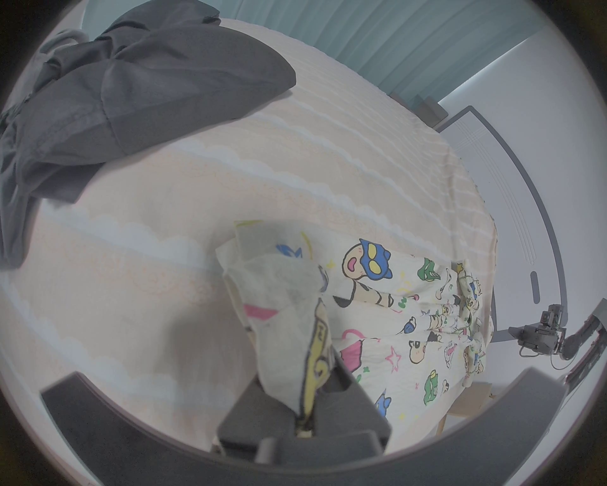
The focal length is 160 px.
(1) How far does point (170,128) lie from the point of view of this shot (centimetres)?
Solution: around 8.0 centimetres
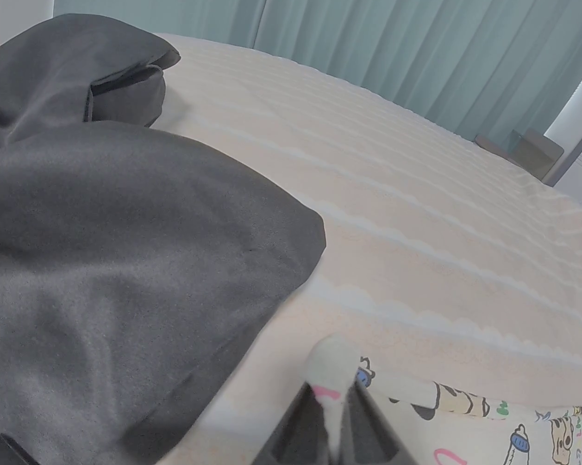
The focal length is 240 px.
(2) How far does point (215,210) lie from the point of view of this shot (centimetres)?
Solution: around 10.1 centimetres
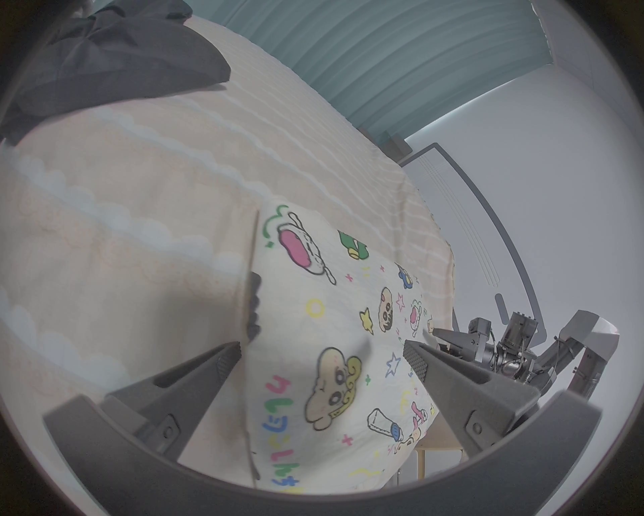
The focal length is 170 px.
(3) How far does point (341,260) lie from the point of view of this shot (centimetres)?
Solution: around 14.2 centimetres
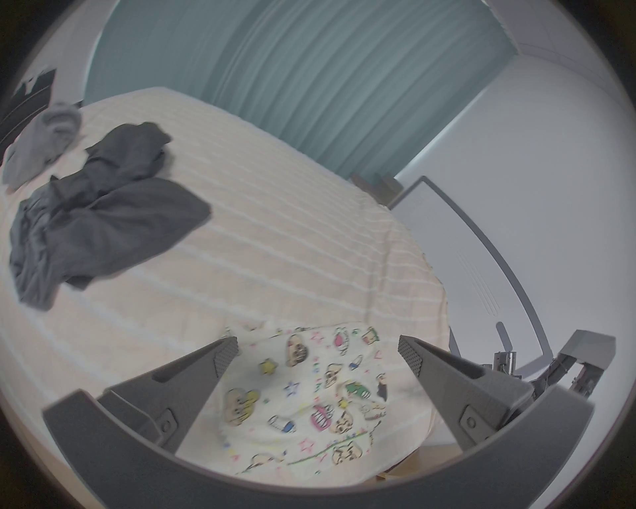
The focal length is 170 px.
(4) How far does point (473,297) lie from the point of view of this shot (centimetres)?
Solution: around 68.4 centimetres
